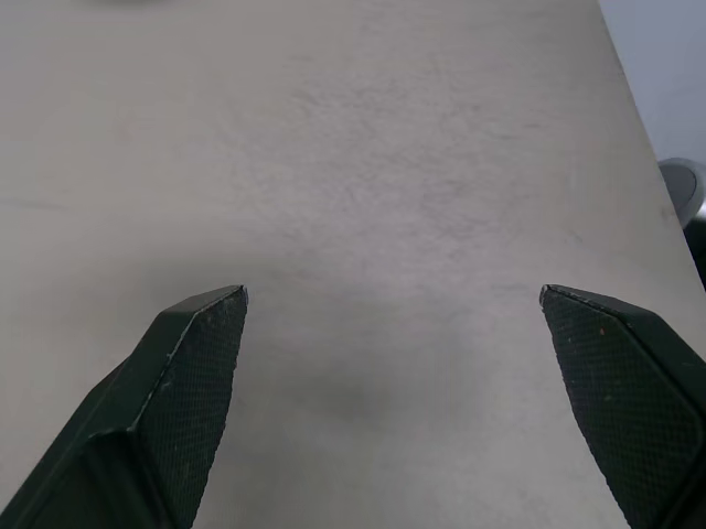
depth diff the point at [527, 226] - the point at [585, 368] ... 4.2in
depth of the point at [509, 276] ... 7.0in
sensor-to-point at [616, 445] distance ... 2.9in
farther of the point at [468, 376] and the point at [434, 257] ... the point at [434, 257]
the point at [694, 465] depth value ... 2.2in
the point at [468, 376] to the point at [434, 257] straight line ... 2.1in
Distance (the point at [585, 368], the point at [616, 445]) ... 0.6in
